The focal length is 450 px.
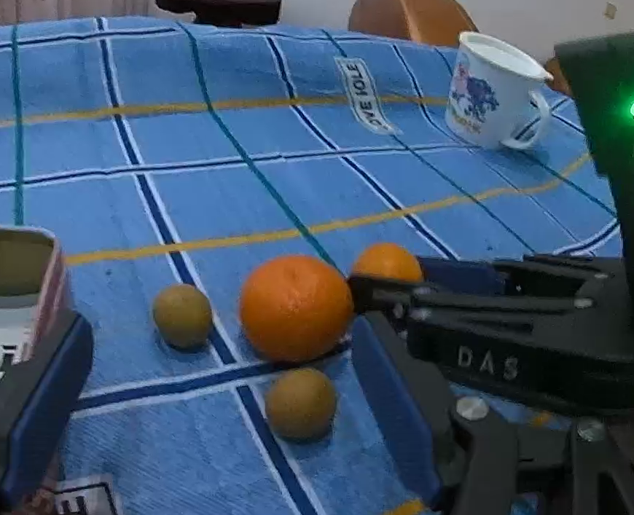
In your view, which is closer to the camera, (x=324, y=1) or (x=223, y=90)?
(x=223, y=90)

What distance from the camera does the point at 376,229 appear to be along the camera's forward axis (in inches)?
10.77

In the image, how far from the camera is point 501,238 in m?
0.295

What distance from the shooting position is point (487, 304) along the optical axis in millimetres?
144

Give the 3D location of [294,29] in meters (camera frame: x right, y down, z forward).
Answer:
(-0.016, -0.227, 0.407)

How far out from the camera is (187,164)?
280 mm

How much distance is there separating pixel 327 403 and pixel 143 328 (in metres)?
0.084

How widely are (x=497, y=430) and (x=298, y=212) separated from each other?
209 mm

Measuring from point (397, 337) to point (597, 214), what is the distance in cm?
36.3

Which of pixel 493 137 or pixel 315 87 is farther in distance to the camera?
pixel 493 137

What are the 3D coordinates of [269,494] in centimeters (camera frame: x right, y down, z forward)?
(-1.2, 8.4, 14.2)

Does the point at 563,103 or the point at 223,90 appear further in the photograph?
the point at 563,103

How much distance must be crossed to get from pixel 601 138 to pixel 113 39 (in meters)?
0.355

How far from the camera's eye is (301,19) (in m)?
2.223

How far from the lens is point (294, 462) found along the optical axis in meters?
0.154

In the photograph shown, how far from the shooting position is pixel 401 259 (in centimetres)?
21.3

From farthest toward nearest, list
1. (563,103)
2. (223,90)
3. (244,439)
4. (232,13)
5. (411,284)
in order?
(232,13), (563,103), (223,90), (411,284), (244,439)

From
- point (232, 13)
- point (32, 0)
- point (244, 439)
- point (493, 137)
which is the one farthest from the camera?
point (232, 13)

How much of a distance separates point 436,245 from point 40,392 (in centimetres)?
23.8

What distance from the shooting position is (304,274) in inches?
7.20

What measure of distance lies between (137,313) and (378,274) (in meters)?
0.110

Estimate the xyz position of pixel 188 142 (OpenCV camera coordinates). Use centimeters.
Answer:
(-9.1, -8.2, 30.1)

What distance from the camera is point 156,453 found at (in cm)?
14.1
